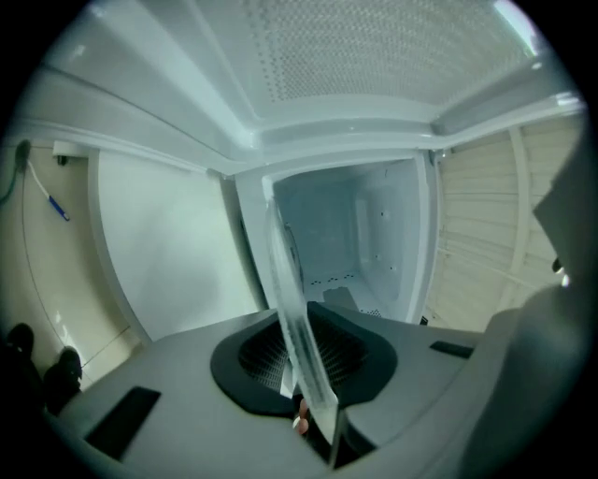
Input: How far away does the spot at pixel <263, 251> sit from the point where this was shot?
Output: 15.5 centimeters
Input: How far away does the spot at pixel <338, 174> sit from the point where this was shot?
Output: 31.6 centimeters
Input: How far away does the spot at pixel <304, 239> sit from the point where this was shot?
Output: 40.5 centimeters
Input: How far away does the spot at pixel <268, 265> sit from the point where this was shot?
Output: 15.9 centimeters
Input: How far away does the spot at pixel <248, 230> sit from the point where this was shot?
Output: 14.9 centimeters
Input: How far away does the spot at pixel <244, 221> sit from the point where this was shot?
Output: 14.7 centimeters
